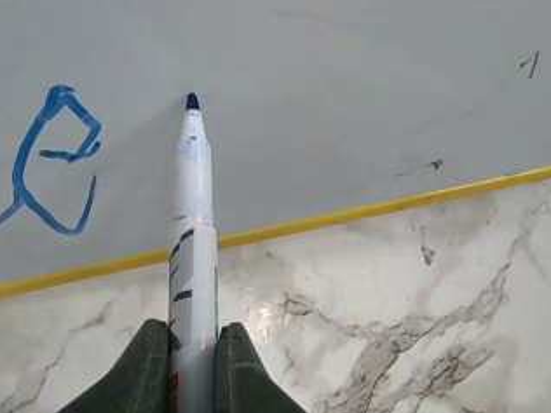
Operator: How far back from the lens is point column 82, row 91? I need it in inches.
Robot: Approx. 5.8 in
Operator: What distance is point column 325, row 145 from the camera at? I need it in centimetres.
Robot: Approx. 19.1 cm
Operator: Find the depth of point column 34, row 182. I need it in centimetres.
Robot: Approx. 16.4 cm
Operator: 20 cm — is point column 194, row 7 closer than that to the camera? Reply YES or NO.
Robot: YES
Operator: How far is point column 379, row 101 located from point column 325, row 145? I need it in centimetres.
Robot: Approx. 1.9 cm
